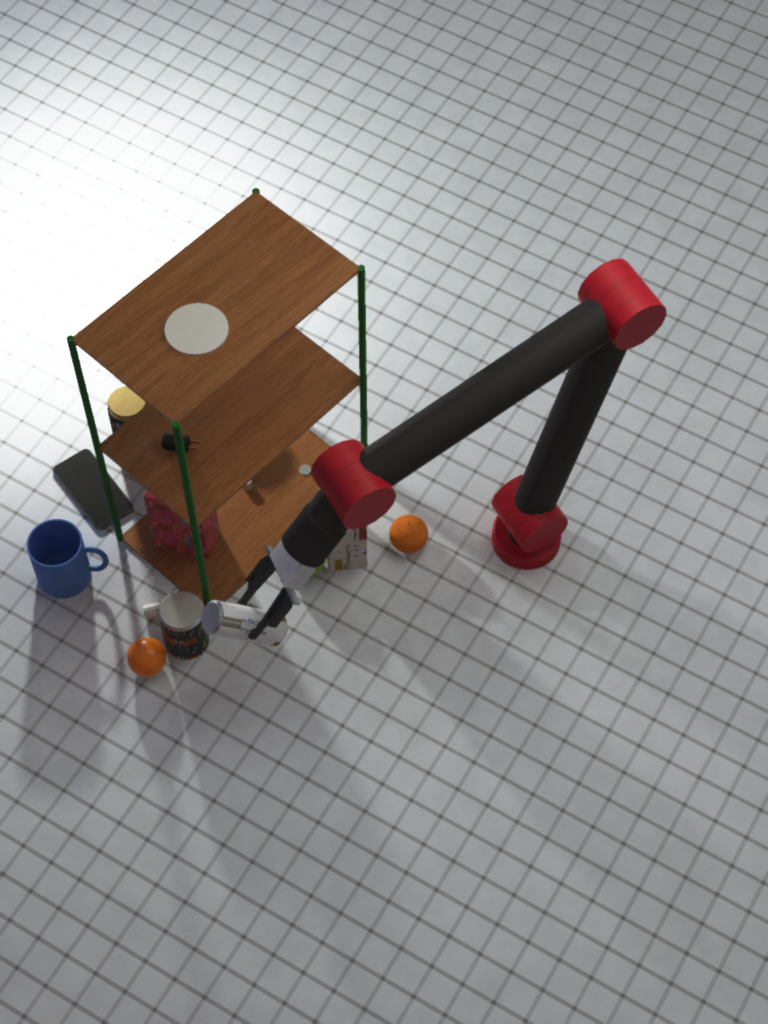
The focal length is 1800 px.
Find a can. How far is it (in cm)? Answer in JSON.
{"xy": [240, 623], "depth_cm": 272.0}
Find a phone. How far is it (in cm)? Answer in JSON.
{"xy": [90, 489], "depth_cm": 311.1}
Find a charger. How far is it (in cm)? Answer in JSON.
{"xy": [170, 442], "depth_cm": 279.6}
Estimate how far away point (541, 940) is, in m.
2.71
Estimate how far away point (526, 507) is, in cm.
293.1
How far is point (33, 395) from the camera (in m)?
3.22
